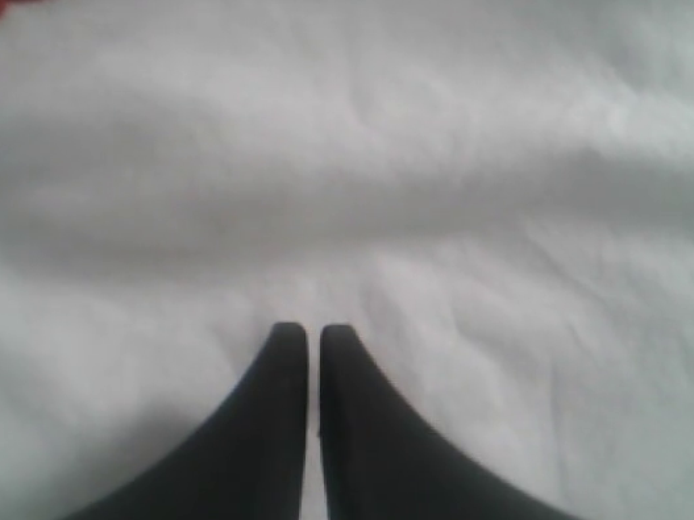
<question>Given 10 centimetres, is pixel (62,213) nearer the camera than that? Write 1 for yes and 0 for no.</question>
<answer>0</answer>
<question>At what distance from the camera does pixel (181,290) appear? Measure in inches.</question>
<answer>5.1</answer>
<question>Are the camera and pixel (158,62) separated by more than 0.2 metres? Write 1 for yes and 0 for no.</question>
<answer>0</answer>
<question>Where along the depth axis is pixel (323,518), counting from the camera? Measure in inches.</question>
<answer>5.4</answer>
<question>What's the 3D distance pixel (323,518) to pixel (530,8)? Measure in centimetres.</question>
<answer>12.6</answer>
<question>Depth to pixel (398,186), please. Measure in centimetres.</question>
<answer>14.6</answer>
